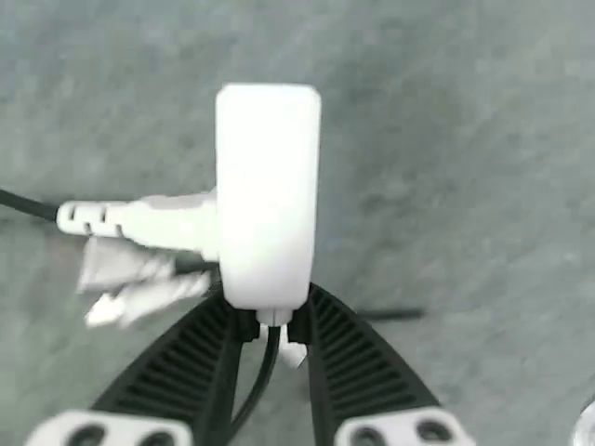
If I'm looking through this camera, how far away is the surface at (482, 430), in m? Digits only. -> 0.261
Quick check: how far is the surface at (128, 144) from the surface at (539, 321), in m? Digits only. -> 0.265
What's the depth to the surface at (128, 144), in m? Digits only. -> 0.212
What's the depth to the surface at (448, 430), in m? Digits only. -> 0.075
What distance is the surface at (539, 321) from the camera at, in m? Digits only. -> 0.268
